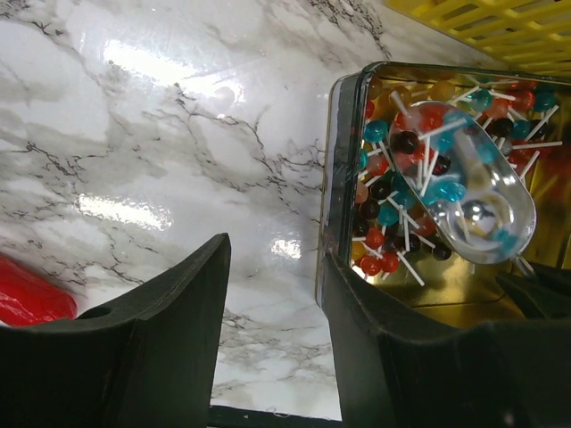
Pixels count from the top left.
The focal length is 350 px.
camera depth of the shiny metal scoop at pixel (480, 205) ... 8.6 inches
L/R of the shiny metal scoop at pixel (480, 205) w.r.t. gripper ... right
